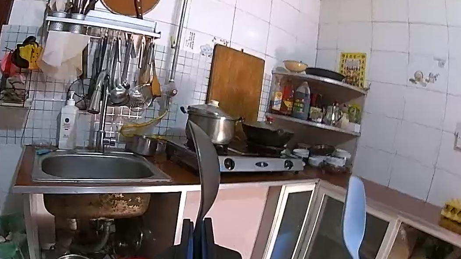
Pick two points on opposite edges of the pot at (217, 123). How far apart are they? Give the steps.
Actual size ≈ 24.6 cm
Opposite edges: (191, 105), (233, 135)
Size in the image = √((233 − 191)² + (135 − 105)²) = 52 px
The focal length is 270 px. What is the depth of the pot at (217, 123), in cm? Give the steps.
Depth = focal length × actual size ÷ size in the image = 270 × 24.6 ÷ 52 = 127.7 cm
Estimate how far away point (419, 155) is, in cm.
137.7
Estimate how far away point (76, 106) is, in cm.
122.7
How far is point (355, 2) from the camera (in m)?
1.71
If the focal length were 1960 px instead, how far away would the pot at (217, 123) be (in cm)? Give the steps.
Depth = focal length × actual size ÷ size in the image = 1960 × 24.6 ÷ 52 = 927.2 cm
